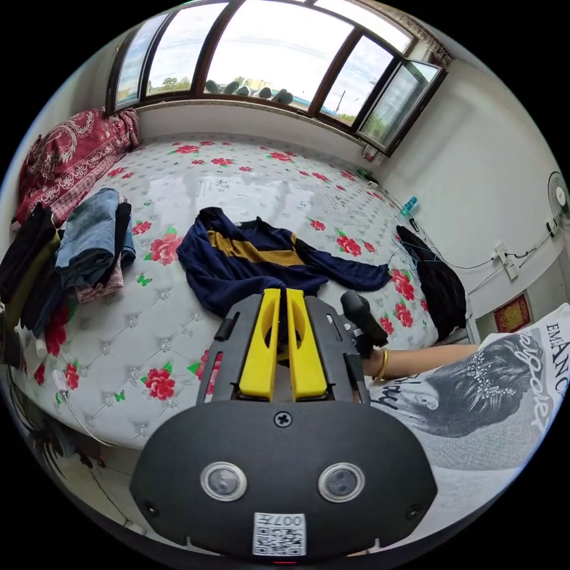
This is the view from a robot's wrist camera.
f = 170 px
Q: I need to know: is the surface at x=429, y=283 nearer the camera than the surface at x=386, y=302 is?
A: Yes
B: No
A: B: No
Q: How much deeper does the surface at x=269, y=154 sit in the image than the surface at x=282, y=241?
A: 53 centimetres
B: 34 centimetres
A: A: 53 centimetres
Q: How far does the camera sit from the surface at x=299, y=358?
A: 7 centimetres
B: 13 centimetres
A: A: 7 centimetres
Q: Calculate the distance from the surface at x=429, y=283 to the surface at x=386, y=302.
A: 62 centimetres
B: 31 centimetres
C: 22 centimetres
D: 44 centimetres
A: D: 44 centimetres
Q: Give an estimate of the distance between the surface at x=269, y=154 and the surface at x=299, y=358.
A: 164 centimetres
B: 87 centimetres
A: A: 164 centimetres
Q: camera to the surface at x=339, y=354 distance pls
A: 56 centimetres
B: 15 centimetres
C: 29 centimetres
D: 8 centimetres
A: D: 8 centimetres
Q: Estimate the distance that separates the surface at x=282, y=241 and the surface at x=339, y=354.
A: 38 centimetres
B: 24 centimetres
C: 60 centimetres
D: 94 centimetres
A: C: 60 centimetres
